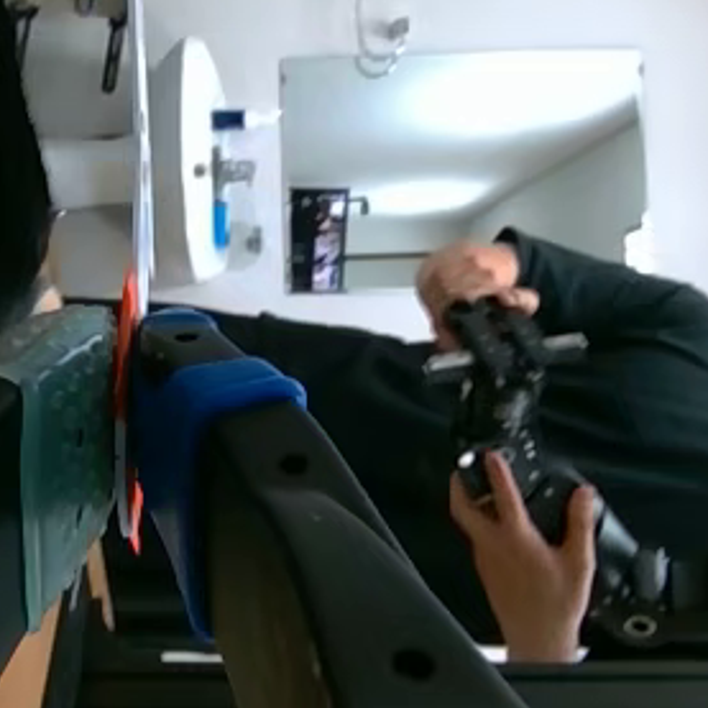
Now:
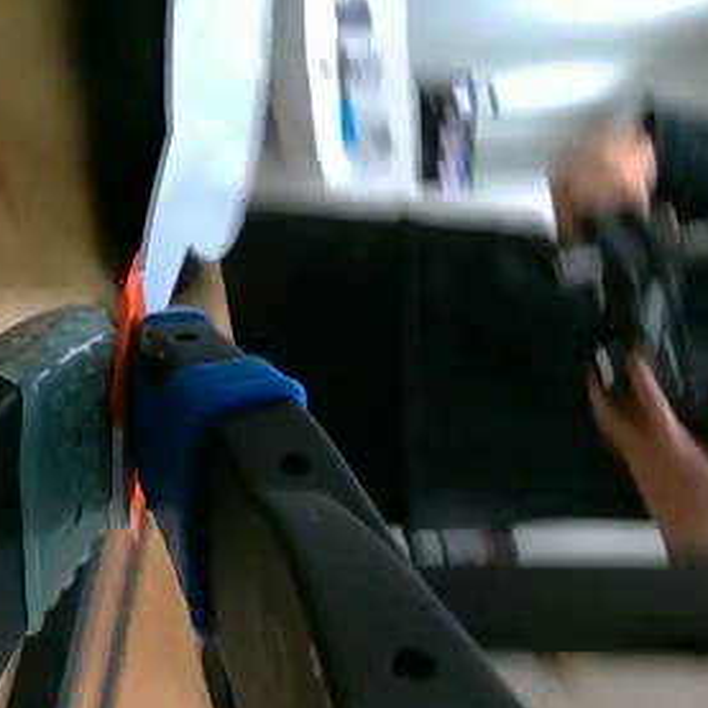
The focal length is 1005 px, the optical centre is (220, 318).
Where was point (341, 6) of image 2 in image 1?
[217, 115]
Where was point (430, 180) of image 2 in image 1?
[301, 281]
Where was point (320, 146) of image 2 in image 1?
[192, 246]
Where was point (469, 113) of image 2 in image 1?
[341, 217]
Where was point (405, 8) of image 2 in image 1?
[278, 122]
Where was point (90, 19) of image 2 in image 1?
out of view
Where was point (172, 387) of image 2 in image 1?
on the gripper
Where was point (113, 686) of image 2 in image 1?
out of view
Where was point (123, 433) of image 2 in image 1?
on the gripper
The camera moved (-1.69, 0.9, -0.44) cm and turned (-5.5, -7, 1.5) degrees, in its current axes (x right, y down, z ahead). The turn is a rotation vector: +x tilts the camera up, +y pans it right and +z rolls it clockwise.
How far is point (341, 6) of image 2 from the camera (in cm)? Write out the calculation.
Match in image 1: (217, 115)
Lens distortion: small
With the camera's turn undone = (217, 115) rotated by (5.5, 7, -1.5) degrees = (335, 9)
Shift in x = 335 − 341 = -6 px, too small to triangulate
Estimated depth ≈ 238.6 cm
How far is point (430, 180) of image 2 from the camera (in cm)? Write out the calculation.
Match in image 1: (301, 281)
Lens distortion: small
With the camera's turn undone = (301, 281) rotated by (5.5, 7, -1.5) degrees = (425, 178)
Shift in x = 425 − 430 = -5 px, too small to triangulate
Estimated depth ≈ 266.4 cm
